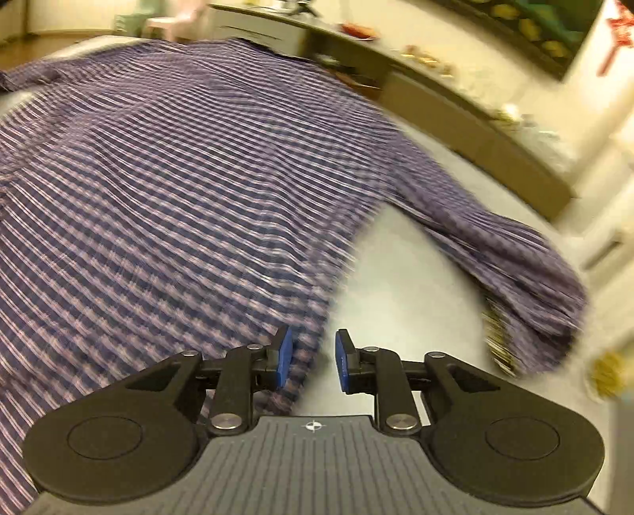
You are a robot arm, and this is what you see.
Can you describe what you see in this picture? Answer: A dark checked long-sleeved garment is spread out on a pale surface in front of a black and grey gripper, with a long cabinet holding various items along the wall behind.
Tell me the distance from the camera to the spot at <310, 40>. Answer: 126.1 centimetres.
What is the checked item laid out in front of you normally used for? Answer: It is a garment, normally worn as clothing on the upper body.
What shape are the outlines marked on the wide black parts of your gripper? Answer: Round, like circles.
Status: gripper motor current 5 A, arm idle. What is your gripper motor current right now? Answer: My gripper motor current is 5 A.
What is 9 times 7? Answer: 63
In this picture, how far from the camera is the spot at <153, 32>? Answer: 147.0 centimetres.
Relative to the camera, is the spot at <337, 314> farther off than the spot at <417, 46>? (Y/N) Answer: N.
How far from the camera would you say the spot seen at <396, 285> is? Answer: 24.2 centimetres.
